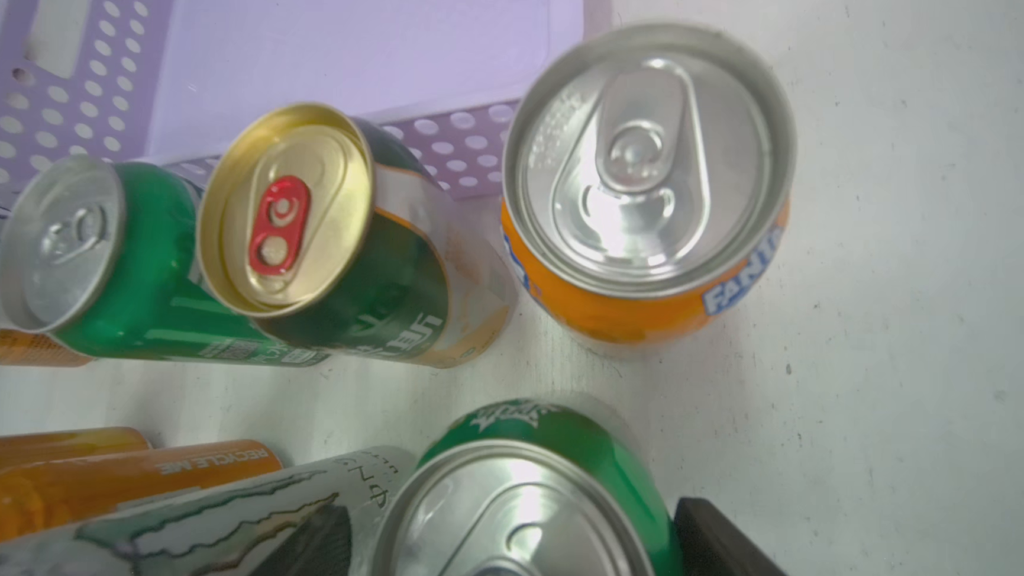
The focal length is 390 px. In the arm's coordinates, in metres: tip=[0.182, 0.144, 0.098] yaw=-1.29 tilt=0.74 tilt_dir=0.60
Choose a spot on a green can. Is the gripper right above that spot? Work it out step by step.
Green can: at (531, 538)
Spot straight below the gripper: (490, 515)
Error right in the picture ~ 0.014 m
Error up in the picture ~ 0.003 m
Picture right, in the arm's axes = (cos(yaw), sin(yaw)) = (cos(-1.29), sin(-1.29)) = (0.277, -0.961)
Picture up, in the arm's axes = (-sin(yaw), cos(yaw)) = (0.961, 0.277)
Move = error right * picture right + error up * picture up = 0.014 * (0.277, -0.961) + 0.003 * (0.961, 0.277) = (0.007, -0.013) m
Target = tip + move = (0.182, 0.144) + (0.007, -0.013) = (0.189, 0.131) m
Distance to move = sqrt(0.007**2 + (-0.013)**2) = 0.015 m
Lined up (within 0.02 m)? 0.015 < 0.02, so yes
